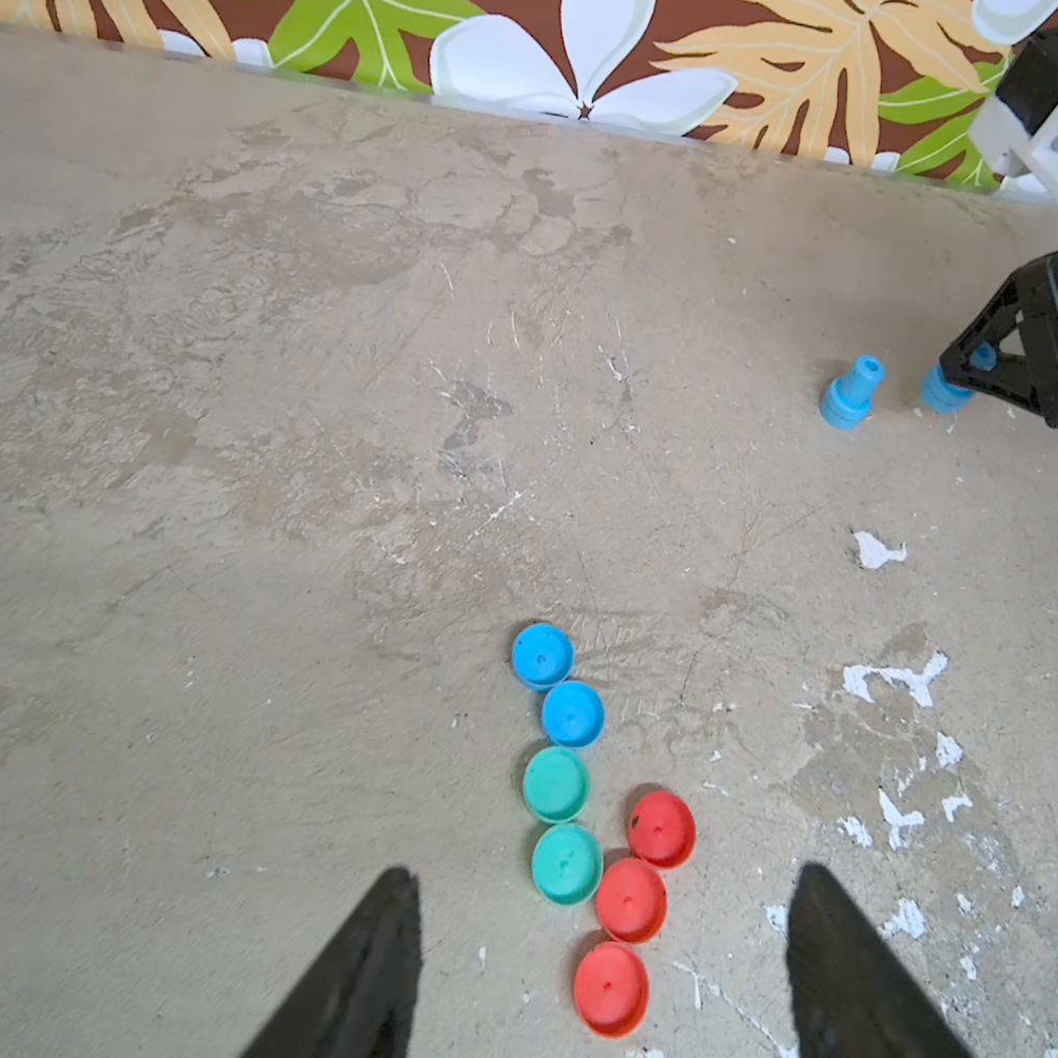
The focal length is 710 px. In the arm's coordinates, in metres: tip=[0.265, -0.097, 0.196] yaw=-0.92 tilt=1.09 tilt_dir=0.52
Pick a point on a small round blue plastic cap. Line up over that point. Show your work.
Small round blue plastic cap: pixel (574, 711)
Spot straight below the gripper: (485, 981)
Gap right in the picture: about 0.027 m
Gap up in the picture: about 0.089 m
Picture right, in the arm's axes = (cos(yaw), sin(yaw)) = (cos(-0.92), sin(-0.92)) = (0.606, -0.796)
Picture up, in the arm's axes = (-sin(yaw), cos(yaw)) = (0.796, 0.606)
Move = gap right * picture right + gap up * picture up = 0.027 * (0.606, -0.796) + 0.089 * (0.796, 0.606) = (0.087, 0.032) m
Goal = tip + move = (0.265, -0.097) + (0.087, 0.032) = (0.352, -0.065) m
Distance to move = sqrt(0.087^2 + 0.032^2) = 0.093 m
Already lined up (within 0.02 m)? 0.093 >= 0.02, so no
